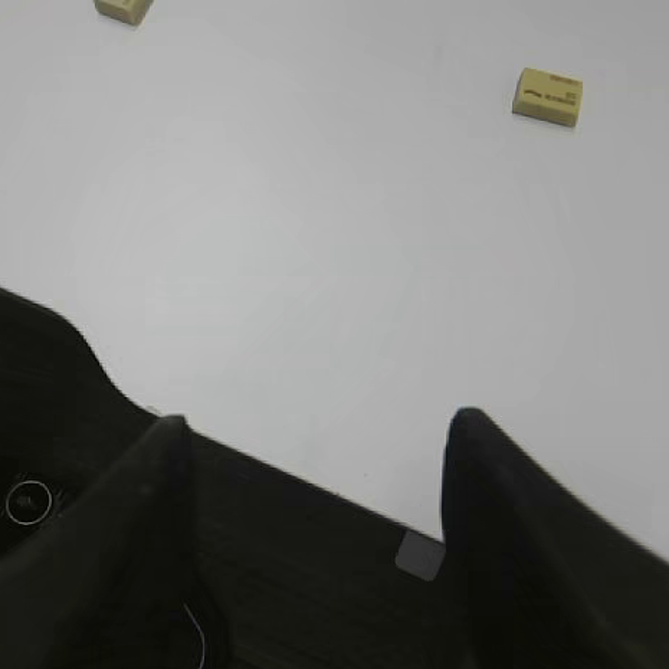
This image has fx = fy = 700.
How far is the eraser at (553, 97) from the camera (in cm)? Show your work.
Real span ≈ 3.3 cm
Endpoints: (516, 89), (579, 104)
Span in the image = √((579 - 516)² + (104 - 89)²) = 65 px
Depth = focal length · real span / span in the image = 700 · 3.3 / 65 = 35.5 cm
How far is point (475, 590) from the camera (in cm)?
10.5
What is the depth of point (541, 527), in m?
0.083
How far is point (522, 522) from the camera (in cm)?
8.4
